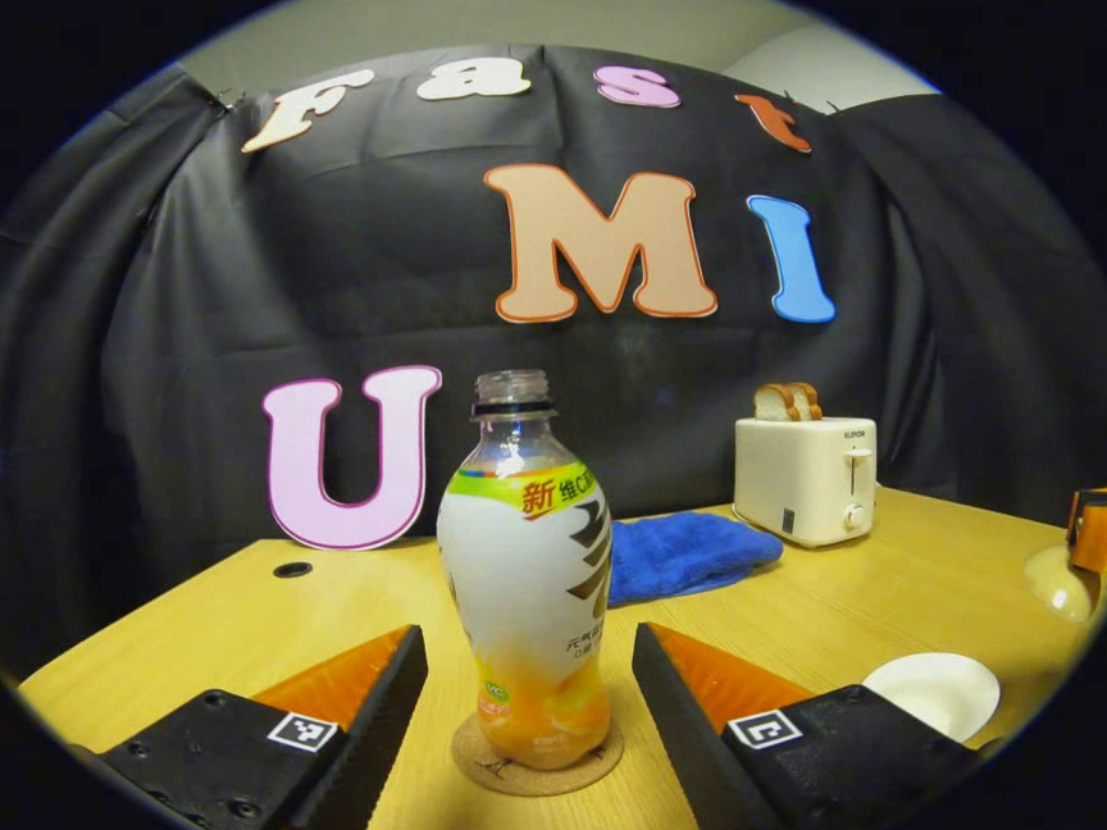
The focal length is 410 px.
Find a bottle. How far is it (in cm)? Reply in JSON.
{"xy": [523, 525], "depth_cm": 10.9}
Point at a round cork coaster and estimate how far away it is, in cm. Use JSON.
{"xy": [477, 752], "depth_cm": 15.8}
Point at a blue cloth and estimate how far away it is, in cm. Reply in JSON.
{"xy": [682, 553], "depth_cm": 37.2}
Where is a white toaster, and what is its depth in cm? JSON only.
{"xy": [807, 461], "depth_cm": 37.8}
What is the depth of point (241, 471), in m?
0.54
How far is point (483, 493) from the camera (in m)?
0.11
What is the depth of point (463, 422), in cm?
57.9
